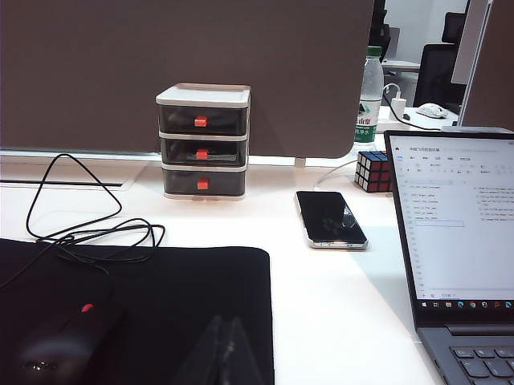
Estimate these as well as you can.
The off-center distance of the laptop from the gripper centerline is 18.3 centimeters to the right.
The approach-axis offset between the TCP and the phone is 33.3 centimeters.
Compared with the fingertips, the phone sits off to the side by 9.5 centimeters to the right.
